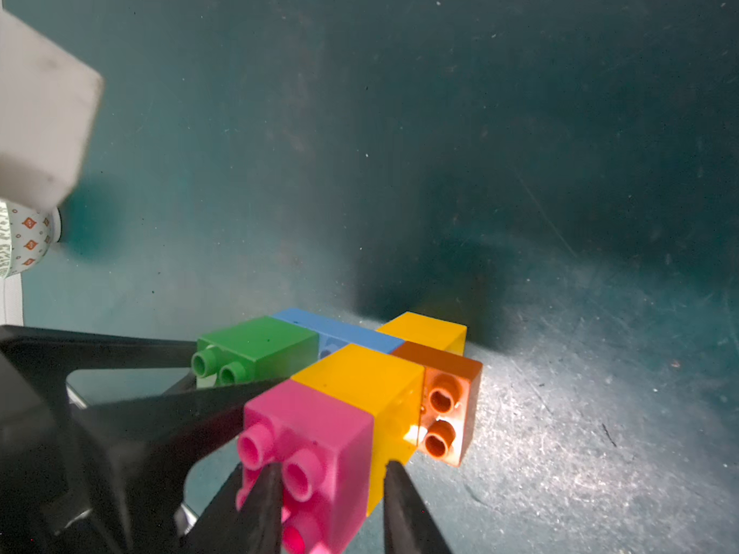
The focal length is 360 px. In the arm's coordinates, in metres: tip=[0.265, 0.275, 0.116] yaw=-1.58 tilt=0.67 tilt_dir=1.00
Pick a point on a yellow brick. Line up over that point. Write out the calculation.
Yellow brick: pixel (360, 375)
Going straight down, the gripper lands at: (325, 486)
Gap right in the picture: about -0.004 m
Gap up in the picture: about 0.019 m
Picture right, in the arm's axes = (cos(yaw), sin(yaw)) = (cos(-1.58), sin(-1.58)) = (-0.009, -1.000)
Picture up, in the arm's axes = (-sin(yaw), cos(yaw)) = (1.000, -0.009)
Move = gap right * picture right + gap up * picture up = -0.004 * (-0.009, -1.000) + 0.019 * (1.000, -0.009) = (0.019, 0.004) m
Goal = tip + move = (0.265, 0.275) + (0.019, 0.004) = (0.284, 0.279) m
Distance to move = sqrt(0.019^2 + 0.004^2) = 0.019 m
Lined up already (within 0.02 m)? 0.019 < 0.02, so yes
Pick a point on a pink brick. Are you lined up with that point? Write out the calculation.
Pink brick: pixel (306, 431)
Going straight down, the gripper lands at: (325, 486)
Gap right in the picture: about -0.002 m
Gap up in the picture: about 0.016 m
Picture right, in the arm's axes = (cos(yaw), sin(yaw)) = (cos(-1.58), sin(-1.58)) = (-0.009, -1.000)
Picture up, in the arm's axes = (-sin(yaw), cos(yaw)) = (1.000, -0.009)
Move = gap right * picture right + gap up * picture up = -0.002 * (-0.009, -1.000) + 0.016 * (1.000, -0.009) = (0.016, 0.002) m
Goal = tip + move = (0.265, 0.275) + (0.016, 0.002) = (0.281, 0.277) m
Distance to move = sqrt(0.016^2 + 0.002^2) = 0.016 m
Lined up (within 0.02 m)? 0.016 < 0.02, so yes
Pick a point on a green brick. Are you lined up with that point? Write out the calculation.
Green brick: pixel (263, 348)
Going straight down, the gripper lands at: (325, 486)
Gap right in the picture: about -0.047 m
Gap up in the picture: about 0.020 m
Picture right, in the arm's axes = (cos(yaw), sin(yaw)) = (cos(-1.58), sin(-1.58)) = (-0.009, -1.000)
Picture up, in the arm's axes = (-sin(yaw), cos(yaw)) = (1.000, -0.009)
Move = gap right * picture right + gap up * picture up = -0.047 * (-0.009, -1.000) + 0.020 * (1.000, -0.009) = (0.020, 0.047) m
Goal = tip + move = (0.265, 0.275) + (0.020, 0.047) = (0.285, 0.322) m
Distance to move = sqrt(0.020^2 + 0.047^2) = 0.051 m
Lined up (within 0.02 m)? 0.051 >= 0.02, so no
